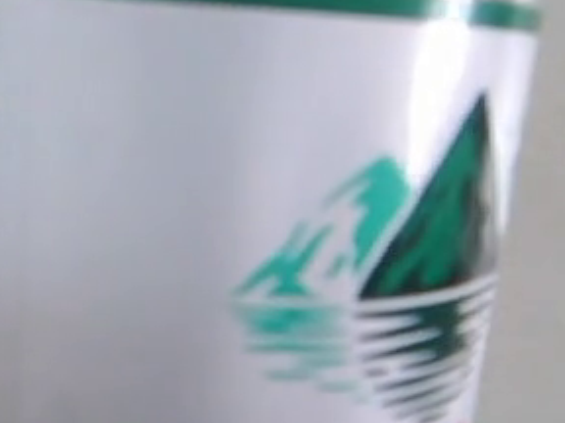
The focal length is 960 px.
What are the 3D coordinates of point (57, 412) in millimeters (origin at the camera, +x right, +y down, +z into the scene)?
(-16, 14, 66)

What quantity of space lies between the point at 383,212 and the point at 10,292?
0.089 ft

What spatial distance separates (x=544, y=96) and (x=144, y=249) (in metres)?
0.275

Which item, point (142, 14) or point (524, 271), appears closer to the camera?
point (142, 14)

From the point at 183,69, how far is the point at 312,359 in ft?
0.075

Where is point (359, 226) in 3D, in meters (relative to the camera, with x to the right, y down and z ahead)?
(0.005, 0.001, 0.070)

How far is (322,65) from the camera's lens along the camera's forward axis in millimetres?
66

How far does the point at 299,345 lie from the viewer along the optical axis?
0.069m

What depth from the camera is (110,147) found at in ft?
0.206

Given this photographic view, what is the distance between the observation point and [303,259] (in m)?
0.068

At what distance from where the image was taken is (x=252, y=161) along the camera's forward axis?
65mm

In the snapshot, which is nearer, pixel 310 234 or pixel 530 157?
pixel 310 234

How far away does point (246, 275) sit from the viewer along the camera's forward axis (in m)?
0.067

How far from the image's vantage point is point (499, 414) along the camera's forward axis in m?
0.310

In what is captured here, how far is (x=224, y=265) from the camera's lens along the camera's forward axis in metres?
0.066

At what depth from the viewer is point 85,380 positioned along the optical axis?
2.59 inches

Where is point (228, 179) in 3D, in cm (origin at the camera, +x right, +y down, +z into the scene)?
(-0.4, -0.2, 6.5)

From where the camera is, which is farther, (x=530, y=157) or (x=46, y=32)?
(x=530, y=157)

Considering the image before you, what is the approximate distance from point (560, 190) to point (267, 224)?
0.886 ft

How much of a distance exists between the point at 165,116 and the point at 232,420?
0.022 metres
